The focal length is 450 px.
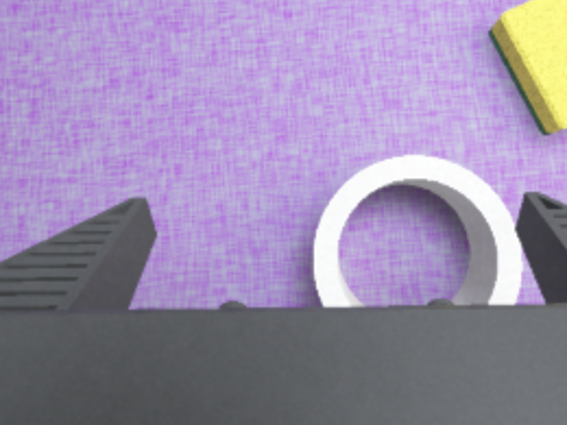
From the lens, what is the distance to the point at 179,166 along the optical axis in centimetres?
27.6

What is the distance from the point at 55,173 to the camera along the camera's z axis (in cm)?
28.6

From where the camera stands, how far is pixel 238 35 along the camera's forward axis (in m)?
0.272

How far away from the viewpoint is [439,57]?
25.5 centimetres

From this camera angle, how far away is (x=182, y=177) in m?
0.276

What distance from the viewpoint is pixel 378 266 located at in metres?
0.261

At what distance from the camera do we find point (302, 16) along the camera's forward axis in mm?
266

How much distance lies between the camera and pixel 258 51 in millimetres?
270
